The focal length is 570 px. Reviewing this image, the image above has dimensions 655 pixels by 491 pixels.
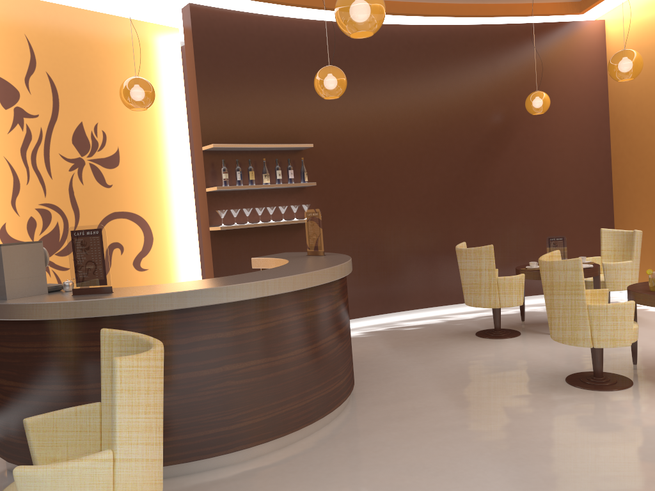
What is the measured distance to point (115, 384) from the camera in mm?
2058

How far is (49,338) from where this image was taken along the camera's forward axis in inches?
129

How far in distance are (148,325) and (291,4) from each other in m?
4.56

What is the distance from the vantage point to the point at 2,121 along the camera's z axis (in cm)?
539

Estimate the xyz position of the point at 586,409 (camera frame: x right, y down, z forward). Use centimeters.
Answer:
(178, 112, 388)

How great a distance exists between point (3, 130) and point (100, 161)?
0.96m

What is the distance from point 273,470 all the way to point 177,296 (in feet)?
3.83

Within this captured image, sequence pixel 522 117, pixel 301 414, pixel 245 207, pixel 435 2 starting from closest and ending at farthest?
pixel 301 414 → pixel 245 207 → pixel 435 2 → pixel 522 117

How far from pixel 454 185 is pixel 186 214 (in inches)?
138

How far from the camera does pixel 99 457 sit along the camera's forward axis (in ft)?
6.72

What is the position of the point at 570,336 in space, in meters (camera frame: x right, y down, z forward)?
(1.81, 0.68, 4.22)

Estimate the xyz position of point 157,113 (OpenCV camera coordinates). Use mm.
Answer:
(-1966, -1529, 6567)

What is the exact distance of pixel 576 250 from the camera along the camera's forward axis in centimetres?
789

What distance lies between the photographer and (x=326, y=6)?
6628mm

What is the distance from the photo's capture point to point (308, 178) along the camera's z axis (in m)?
6.85

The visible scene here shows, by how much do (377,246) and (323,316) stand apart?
3.46m

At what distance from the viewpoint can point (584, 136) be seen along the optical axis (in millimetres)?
7817

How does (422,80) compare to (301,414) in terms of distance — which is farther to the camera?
(422,80)

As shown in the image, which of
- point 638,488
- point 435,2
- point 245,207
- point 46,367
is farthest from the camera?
point 435,2

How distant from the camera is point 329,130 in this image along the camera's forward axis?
274 inches

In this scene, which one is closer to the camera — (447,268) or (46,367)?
(46,367)

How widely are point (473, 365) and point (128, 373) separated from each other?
12.2 feet

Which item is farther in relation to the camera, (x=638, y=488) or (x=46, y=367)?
(x=46, y=367)
